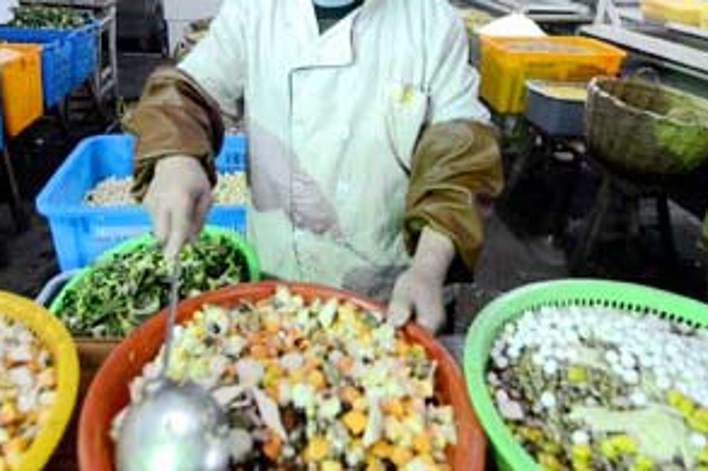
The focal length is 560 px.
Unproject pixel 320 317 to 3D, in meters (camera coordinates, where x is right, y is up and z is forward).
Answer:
(-0.08, -0.16, 1.22)

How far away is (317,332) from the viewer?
1.20m

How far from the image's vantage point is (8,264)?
384cm

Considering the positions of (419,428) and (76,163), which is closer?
(419,428)

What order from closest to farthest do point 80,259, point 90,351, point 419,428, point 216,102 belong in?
point 419,428 → point 90,351 → point 216,102 → point 80,259

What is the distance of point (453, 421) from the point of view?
3.46 ft

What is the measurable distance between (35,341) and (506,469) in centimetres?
91

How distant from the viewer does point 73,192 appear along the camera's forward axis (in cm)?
303

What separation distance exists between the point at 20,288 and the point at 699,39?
608cm

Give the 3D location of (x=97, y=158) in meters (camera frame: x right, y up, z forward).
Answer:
(-1.69, 0.51, 3.41)

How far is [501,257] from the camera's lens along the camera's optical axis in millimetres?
4490

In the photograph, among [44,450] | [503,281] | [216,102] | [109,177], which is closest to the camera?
[44,450]

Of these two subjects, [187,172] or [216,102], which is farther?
[216,102]

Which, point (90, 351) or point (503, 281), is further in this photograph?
point (503, 281)

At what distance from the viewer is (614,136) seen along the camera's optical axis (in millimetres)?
3640

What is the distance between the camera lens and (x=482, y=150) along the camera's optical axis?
57.3 inches

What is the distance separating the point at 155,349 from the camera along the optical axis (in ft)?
3.57

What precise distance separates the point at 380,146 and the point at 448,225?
1.35 ft

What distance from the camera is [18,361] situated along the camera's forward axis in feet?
3.42

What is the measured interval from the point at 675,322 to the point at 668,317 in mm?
22

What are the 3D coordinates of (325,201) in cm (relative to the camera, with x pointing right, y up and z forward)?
(-10, 12, 174)

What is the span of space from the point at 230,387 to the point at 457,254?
25.4 inches

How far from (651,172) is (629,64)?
8.98 feet
